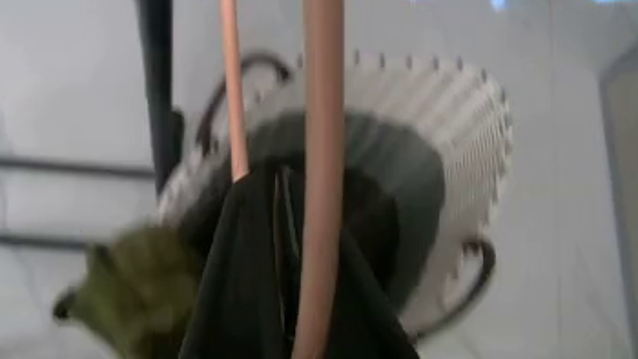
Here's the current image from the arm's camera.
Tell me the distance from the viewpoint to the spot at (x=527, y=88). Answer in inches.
51.7

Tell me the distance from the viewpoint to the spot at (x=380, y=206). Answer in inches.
40.1

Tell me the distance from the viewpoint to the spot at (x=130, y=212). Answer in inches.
40.9

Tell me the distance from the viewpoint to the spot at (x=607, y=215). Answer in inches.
49.9

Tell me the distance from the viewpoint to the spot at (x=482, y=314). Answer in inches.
45.2

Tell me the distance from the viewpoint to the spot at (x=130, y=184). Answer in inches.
41.3

